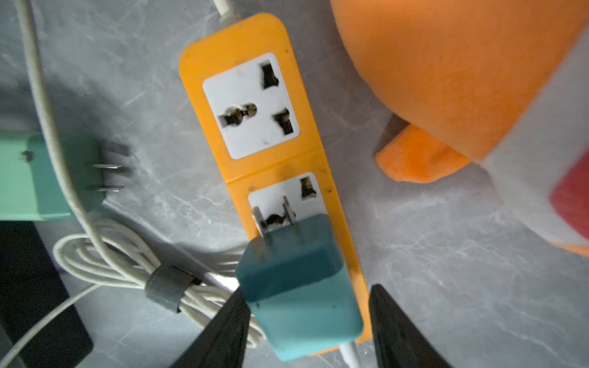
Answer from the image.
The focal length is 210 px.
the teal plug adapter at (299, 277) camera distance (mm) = 76
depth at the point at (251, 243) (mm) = 95
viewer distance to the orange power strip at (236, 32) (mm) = 84
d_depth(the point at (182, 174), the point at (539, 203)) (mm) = 55
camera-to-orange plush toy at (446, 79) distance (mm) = 70
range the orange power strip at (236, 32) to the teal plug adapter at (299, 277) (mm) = 94
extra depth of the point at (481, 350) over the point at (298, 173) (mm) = 59
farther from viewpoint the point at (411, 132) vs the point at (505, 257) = point at (505, 257)
